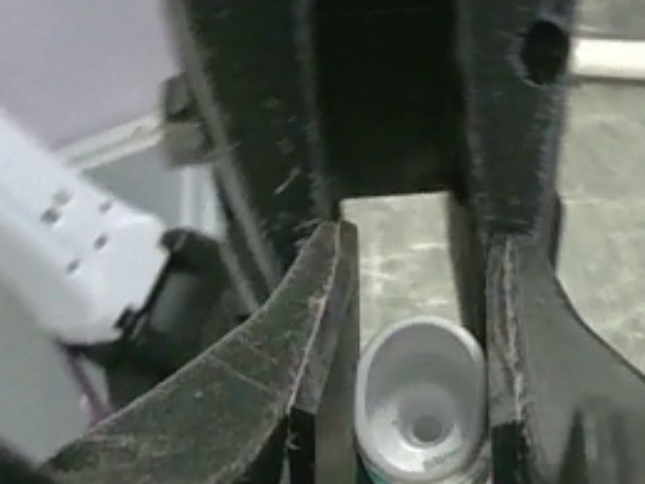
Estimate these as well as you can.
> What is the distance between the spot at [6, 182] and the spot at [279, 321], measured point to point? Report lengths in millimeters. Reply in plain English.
Taking depth into account, the spot at [6, 182] and the spot at [279, 321] are 428 millimeters apart.
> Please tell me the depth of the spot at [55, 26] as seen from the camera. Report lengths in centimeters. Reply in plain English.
The camera sees the spot at [55, 26] at a depth of 82.7 centimeters.
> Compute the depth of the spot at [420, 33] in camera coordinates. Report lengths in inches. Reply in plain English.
The distance between the lens and the spot at [420, 33] is 6.3 inches.
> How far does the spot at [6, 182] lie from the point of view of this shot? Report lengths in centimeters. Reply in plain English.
The estimated depth of the spot at [6, 182] from the camera is 51.6 centimeters.
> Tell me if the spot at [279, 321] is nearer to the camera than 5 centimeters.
No
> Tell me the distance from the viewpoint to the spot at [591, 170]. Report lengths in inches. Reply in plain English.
The range from the camera to the spot at [591, 170] is 26.8 inches.
